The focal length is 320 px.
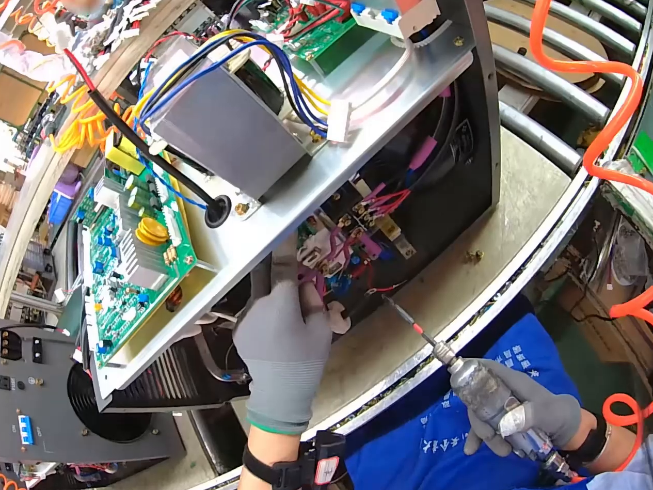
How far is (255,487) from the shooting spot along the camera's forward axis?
231mm

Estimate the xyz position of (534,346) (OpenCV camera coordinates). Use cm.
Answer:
(34.8, 16.2, 41.9)

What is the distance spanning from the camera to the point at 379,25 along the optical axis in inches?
7.24

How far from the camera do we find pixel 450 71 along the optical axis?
0.632 feet

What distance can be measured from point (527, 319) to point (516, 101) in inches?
22.54

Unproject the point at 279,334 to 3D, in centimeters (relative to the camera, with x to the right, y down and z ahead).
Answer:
(-3.5, 7.0, 23.8)

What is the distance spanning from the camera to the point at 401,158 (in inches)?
12.30

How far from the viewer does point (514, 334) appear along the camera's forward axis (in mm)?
455

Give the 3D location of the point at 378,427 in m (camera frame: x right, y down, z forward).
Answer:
(0.106, 0.332, 0.510)

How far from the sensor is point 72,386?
0.405m

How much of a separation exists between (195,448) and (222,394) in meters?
0.248

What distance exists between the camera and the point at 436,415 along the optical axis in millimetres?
482

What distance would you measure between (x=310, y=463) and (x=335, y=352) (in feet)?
0.710

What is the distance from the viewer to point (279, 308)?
0.782 feet

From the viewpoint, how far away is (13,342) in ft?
1.120

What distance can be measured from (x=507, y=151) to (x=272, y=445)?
0.519 metres
